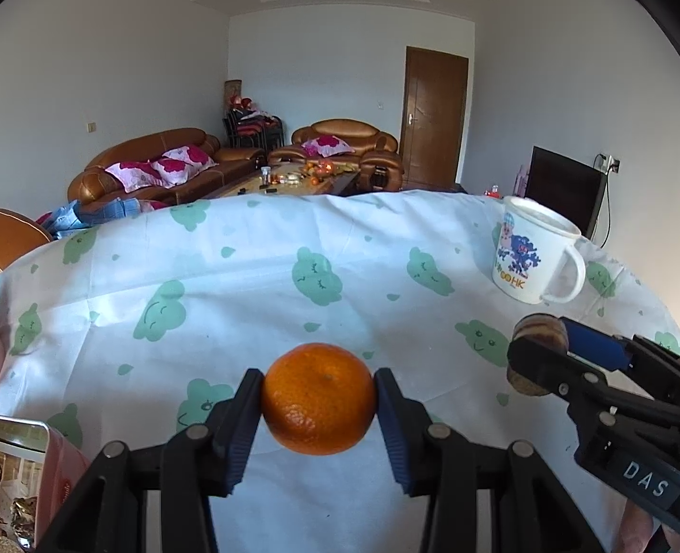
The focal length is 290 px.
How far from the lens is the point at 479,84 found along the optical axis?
115.47 inches

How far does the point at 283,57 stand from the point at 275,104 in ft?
2.531

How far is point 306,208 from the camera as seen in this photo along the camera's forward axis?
0.297 meters

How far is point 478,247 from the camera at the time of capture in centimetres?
34.1

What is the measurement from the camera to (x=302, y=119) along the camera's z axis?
376.3 centimetres

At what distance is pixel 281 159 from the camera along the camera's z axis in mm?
3149

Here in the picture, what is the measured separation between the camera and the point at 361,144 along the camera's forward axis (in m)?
3.376

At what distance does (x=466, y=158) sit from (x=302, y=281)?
4276 millimetres

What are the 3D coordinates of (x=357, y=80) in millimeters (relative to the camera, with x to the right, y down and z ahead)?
(291, -2739, 3396)

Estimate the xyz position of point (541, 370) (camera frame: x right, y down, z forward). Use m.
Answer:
(0.091, 0.039, 0.102)

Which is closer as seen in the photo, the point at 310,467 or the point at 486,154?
the point at 310,467

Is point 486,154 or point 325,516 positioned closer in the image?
point 325,516

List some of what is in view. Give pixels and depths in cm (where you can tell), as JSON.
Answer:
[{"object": "orange mandarin", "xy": [317, 405], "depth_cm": 9.2}, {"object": "pink tin", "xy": [55, 458]}]

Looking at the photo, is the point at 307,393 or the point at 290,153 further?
the point at 290,153

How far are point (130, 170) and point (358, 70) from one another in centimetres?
319.0

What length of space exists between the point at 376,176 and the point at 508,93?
184.7 cm

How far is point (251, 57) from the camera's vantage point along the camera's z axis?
332.3 centimetres

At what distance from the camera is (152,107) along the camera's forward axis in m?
2.301
